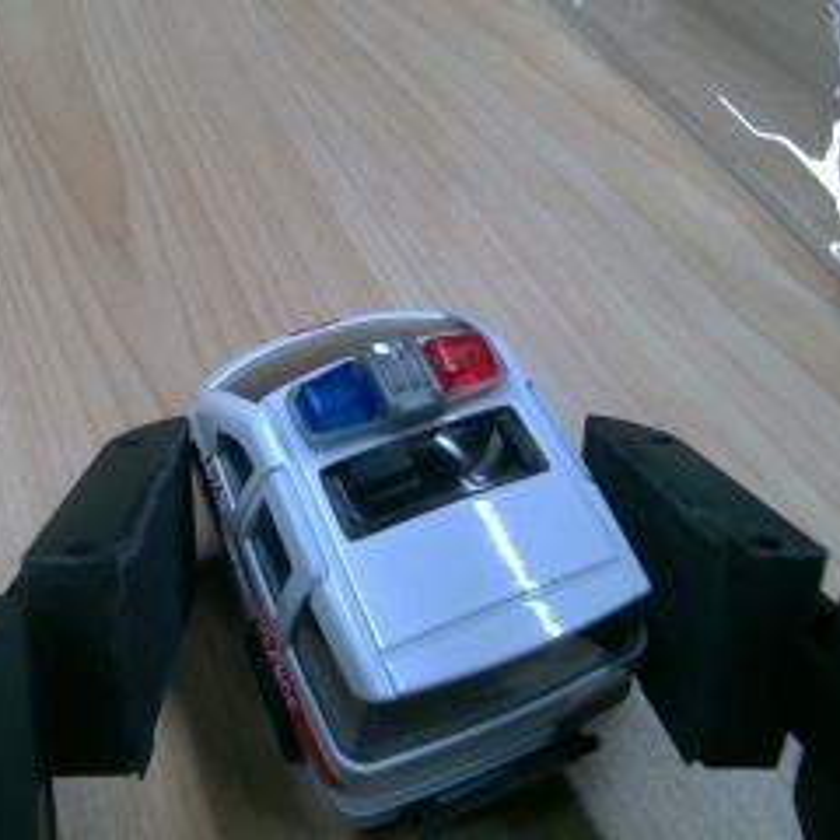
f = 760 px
To pick up the small white toy police car @ x=435, y=568, how wide is it across? Roughly is fine. Answer: 38 millimetres
distance from camera to the small white toy police car @ x=435, y=568? Roughly is fine. Answer: Looks like 69 millimetres.
